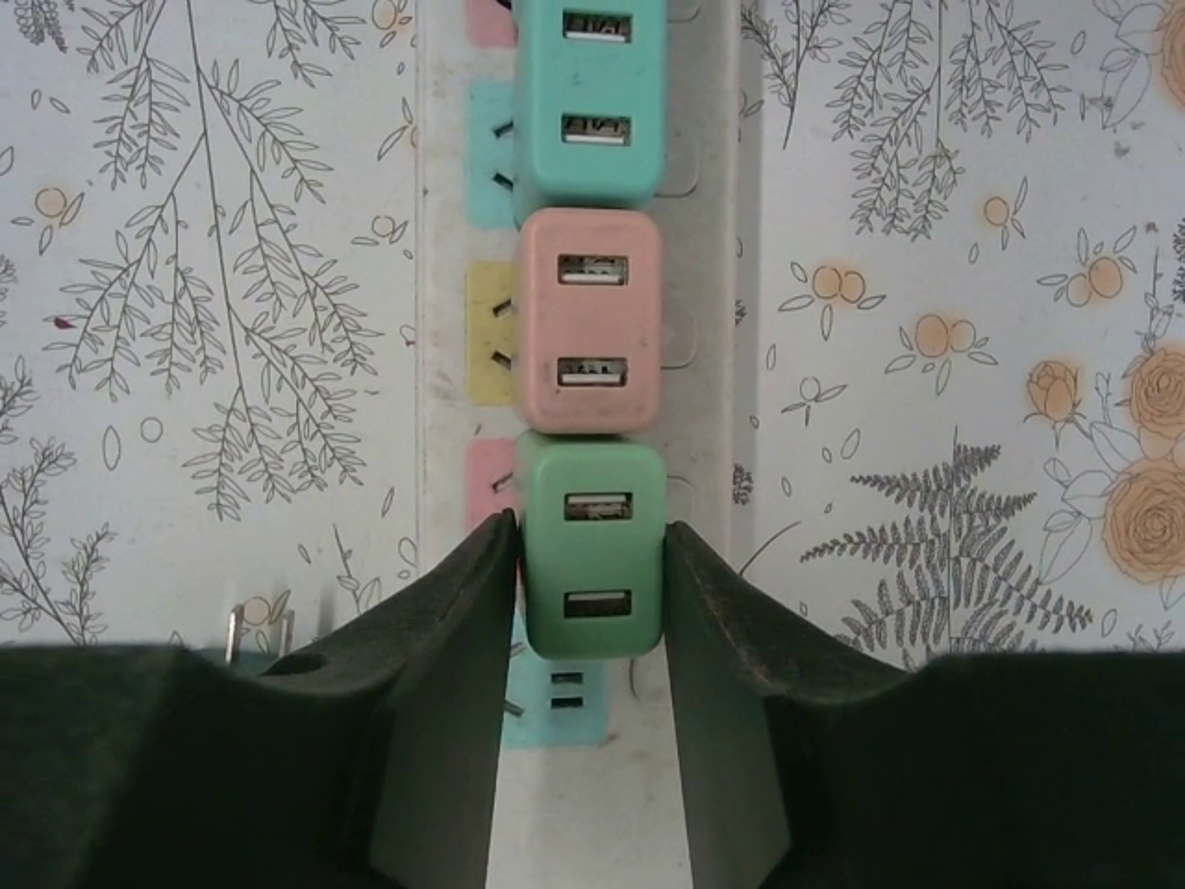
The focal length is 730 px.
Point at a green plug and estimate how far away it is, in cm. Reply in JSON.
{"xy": [593, 556], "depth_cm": 13.3}
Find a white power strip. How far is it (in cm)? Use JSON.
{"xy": [711, 278], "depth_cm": 17.7}
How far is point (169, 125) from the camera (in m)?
0.188
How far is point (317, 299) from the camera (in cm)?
19.6
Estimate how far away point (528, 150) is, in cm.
12.8
